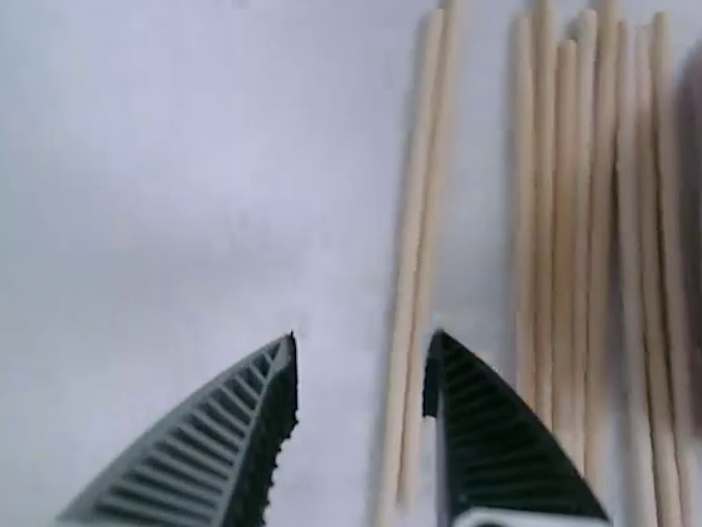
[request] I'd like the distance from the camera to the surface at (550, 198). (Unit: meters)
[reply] Around 0.180 m.
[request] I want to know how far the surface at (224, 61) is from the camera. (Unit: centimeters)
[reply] Close to 18.6 cm.
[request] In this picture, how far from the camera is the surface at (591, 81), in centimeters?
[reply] Around 17.8 cm.
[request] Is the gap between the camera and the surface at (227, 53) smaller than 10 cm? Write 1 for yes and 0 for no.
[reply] 0
